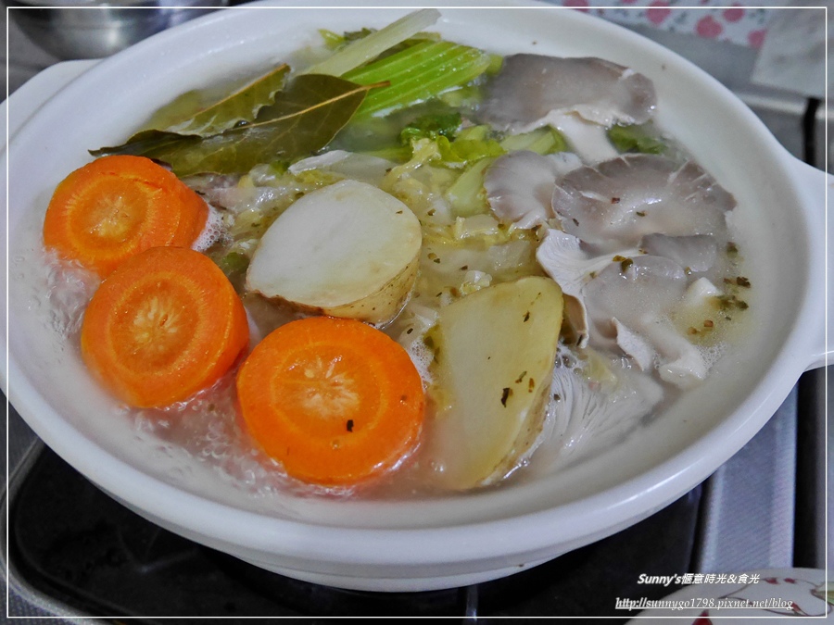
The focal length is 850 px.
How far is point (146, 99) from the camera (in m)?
0.307
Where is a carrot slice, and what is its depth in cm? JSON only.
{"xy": [332, 400], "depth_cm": 21.5}
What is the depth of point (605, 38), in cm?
31.8
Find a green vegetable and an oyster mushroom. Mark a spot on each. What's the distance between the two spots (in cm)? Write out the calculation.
Green vegetable: at (417, 74), depth ≈ 31.1 cm
Oyster mushroom: at (640, 201), depth ≈ 26.8 cm
Offset in the image plane ≈ 8.8 cm
Depth offset = 31.1 - 26.8 = 4.3 cm
Straight-line distance = √(offset in the image plane² + depth offset²) = √(8.8² + 4.3²) = 9.8 cm
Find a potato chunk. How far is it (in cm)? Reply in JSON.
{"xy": [492, 379], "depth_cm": 21.9}
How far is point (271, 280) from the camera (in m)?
0.237
